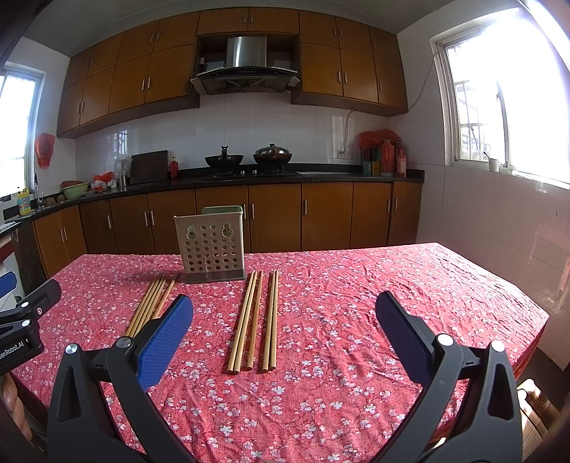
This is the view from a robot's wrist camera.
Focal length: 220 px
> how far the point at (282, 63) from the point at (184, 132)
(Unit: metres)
1.199 m
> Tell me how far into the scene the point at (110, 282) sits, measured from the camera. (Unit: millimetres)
386 mm
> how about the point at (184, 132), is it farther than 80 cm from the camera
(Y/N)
Y
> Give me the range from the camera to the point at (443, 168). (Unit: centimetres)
145.0 cm
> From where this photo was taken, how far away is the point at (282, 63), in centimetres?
175.7 cm
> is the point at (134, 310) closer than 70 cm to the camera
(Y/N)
Y
